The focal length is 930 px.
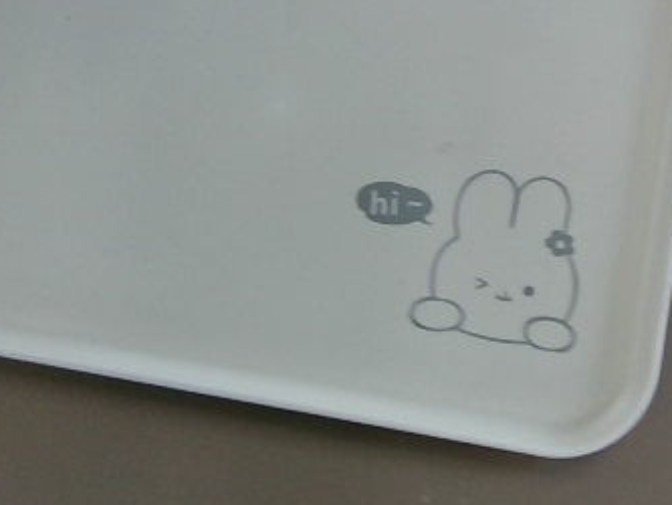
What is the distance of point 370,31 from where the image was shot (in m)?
0.36

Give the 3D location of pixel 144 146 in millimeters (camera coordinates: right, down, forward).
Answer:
(-72, -41, 365)

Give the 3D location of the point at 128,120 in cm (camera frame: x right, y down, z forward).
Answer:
(-7.9, -5.1, 36.8)

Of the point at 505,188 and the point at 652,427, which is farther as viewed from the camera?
the point at 505,188

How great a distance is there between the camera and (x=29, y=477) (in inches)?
13.80

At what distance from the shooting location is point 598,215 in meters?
0.34

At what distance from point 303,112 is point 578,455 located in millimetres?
161

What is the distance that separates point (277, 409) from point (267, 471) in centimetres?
2.2

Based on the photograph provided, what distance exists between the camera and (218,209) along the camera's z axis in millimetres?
356

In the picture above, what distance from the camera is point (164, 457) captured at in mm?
345

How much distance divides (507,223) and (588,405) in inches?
2.80

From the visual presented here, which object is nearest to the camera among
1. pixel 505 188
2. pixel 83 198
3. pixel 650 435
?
pixel 650 435

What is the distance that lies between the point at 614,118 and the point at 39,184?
0.716 ft

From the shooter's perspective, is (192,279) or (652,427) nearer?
(652,427)

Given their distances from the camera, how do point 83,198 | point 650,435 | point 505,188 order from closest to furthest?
point 650,435 < point 505,188 < point 83,198

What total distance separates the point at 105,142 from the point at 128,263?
4.8cm

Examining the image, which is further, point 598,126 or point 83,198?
point 83,198

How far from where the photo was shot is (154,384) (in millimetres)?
350

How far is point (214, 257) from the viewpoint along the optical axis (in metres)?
0.35

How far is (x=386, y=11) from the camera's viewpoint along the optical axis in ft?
1.18

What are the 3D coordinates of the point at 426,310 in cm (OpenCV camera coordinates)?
(3.3, 2.1, 33.9)

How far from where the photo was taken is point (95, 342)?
354 mm

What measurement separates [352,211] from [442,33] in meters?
0.08
